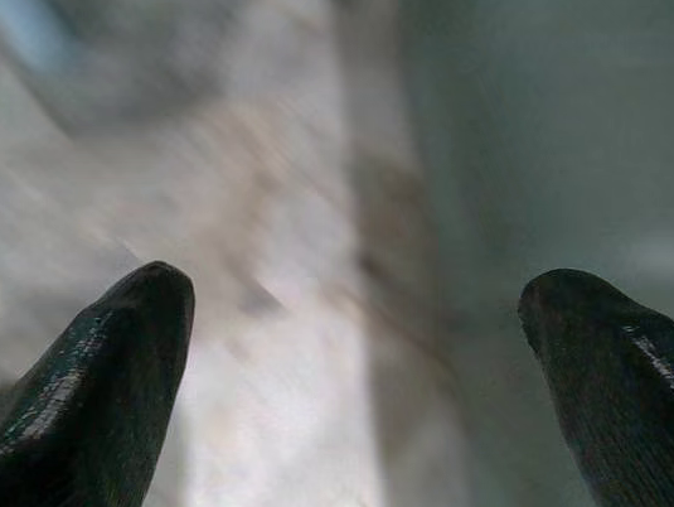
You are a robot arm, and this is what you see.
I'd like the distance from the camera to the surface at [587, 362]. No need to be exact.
3 in
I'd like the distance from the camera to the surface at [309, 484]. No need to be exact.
27 in
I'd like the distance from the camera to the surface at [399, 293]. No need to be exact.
32 in
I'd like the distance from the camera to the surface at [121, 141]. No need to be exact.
31 in
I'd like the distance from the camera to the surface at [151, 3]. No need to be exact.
34 in
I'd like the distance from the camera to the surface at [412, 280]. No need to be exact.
32 in
